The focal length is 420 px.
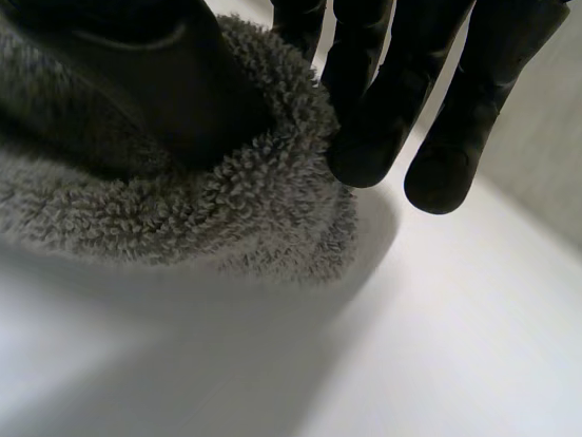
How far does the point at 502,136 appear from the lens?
0.555m

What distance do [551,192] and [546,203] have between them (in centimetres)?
1.6

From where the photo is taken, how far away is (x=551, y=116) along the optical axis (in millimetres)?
517

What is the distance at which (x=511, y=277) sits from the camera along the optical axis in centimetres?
45.0

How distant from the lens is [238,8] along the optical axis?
2.219ft

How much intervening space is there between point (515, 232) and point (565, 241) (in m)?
0.087

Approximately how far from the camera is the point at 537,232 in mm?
541

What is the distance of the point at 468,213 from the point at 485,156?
0.113 metres

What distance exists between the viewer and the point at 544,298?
444 millimetres

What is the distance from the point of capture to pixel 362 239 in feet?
1.333

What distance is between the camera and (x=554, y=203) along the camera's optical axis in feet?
1.773

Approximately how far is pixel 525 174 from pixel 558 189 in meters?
0.044

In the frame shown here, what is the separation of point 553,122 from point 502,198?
11.6cm

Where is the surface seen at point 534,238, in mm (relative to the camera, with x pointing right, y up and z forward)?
(318, -25, 530)

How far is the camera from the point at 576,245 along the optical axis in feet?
1.764

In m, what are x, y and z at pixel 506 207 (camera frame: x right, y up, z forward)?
(0.296, 0.015, 0.559)

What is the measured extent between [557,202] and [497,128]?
0.414 ft

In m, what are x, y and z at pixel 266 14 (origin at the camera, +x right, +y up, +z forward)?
(-0.042, 0.351, 0.708)
